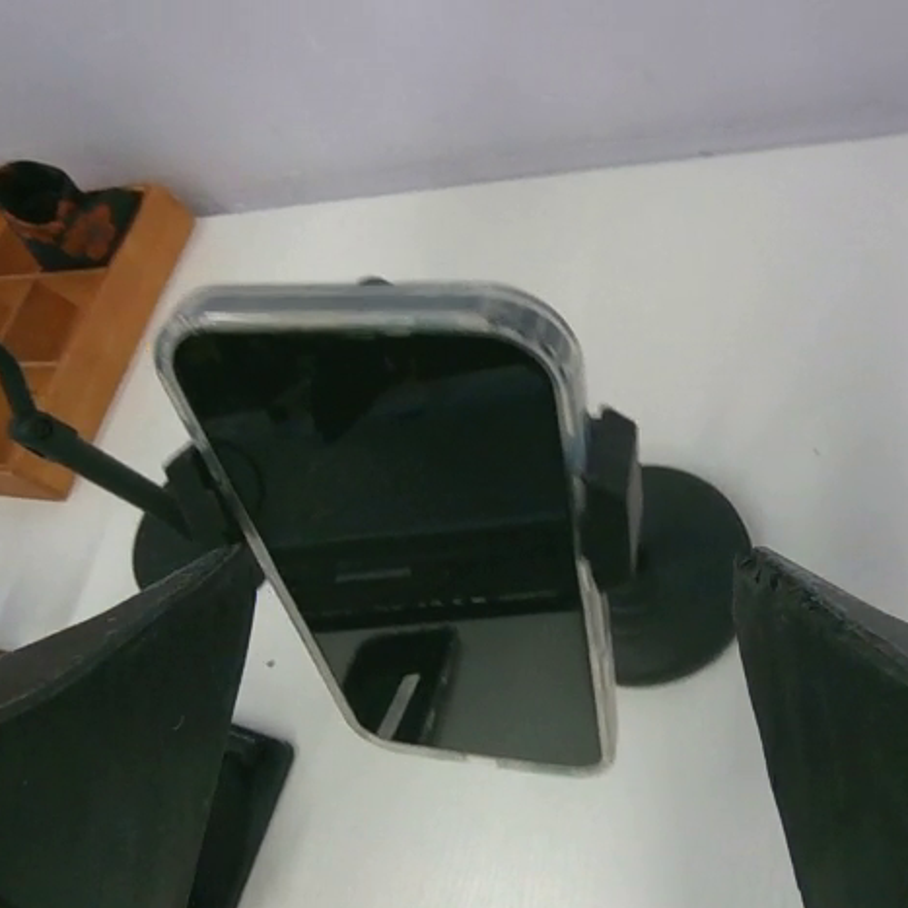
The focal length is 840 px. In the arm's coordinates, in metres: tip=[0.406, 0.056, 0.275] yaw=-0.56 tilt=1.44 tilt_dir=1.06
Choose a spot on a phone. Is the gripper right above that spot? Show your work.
Phone: pixel (380, 399)
Where the gripper would land: (556, 633)
Gap right in the image ≈ -0.011 m
Gap up in the image ≈ 0.024 m
Image right, in the arm's axes = (cos(yaw), sin(yaw)) = (cos(-0.56), sin(-0.56)) = (0.847, -0.531)
Image up, in the arm's axes = (-sin(yaw), cos(yaw)) = (0.531, 0.847)
Move = gap right × image right + gap up × image up = -0.011 × (0.847, -0.531) + 0.024 × (0.531, 0.847) = (0.003, 0.026) m
Target = tip + move = (0.406, 0.056) + (0.003, 0.026) = (0.409, 0.082) m
Distance to move = √(0.003² + 0.026²) = 0.026 m
Lined up (within 0.02 m)? 0.026 ≥ 0.02, so no
